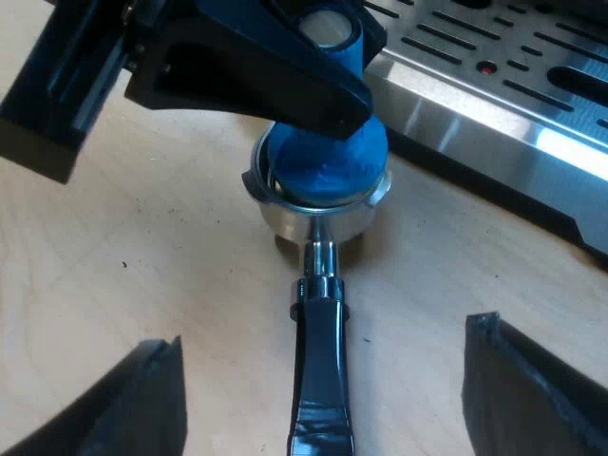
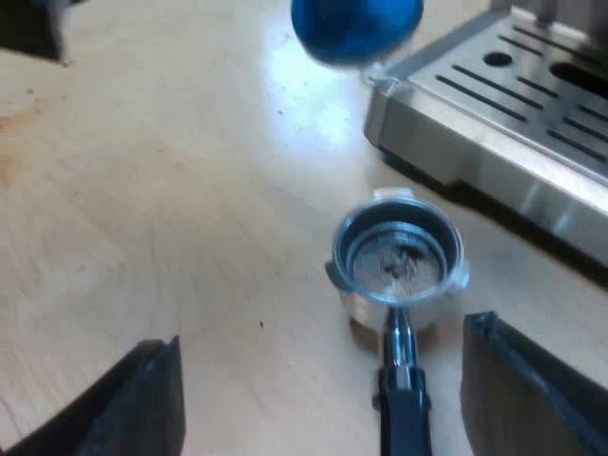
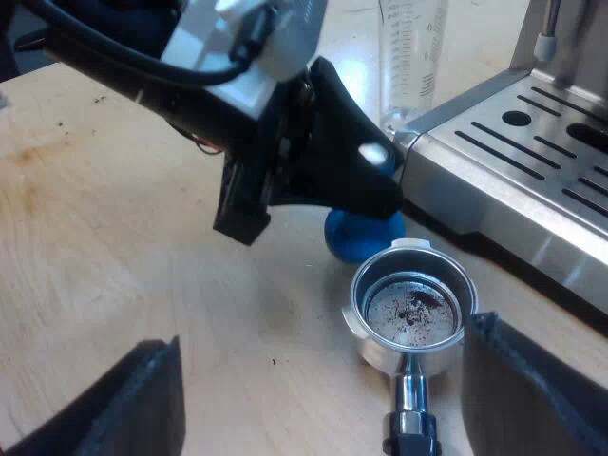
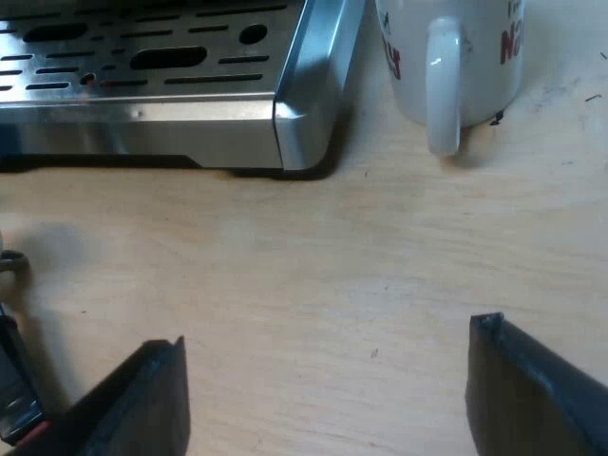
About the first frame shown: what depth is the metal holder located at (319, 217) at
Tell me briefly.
It's roughly 242mm from the lens.
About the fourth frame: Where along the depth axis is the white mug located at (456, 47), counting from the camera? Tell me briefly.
About 286mm from the camera.
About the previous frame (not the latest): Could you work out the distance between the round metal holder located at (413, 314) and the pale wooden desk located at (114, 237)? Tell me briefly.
About 225mm apart.
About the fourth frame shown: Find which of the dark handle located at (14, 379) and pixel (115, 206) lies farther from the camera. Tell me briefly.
The farther one is pixel (115, 206).
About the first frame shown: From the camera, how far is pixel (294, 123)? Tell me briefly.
It's about 203mm away.
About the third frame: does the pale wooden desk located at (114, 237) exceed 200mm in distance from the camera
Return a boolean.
True
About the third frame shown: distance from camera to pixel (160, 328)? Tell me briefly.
The depth is 348mm.
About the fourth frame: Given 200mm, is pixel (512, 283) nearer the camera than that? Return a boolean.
False
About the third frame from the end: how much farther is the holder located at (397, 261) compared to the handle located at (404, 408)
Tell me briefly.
39mm, approximately.
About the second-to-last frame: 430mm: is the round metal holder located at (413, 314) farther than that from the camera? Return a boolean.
False
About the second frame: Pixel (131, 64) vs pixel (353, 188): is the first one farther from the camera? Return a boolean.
True
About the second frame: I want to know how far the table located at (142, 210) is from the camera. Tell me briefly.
Depth: 390mm.
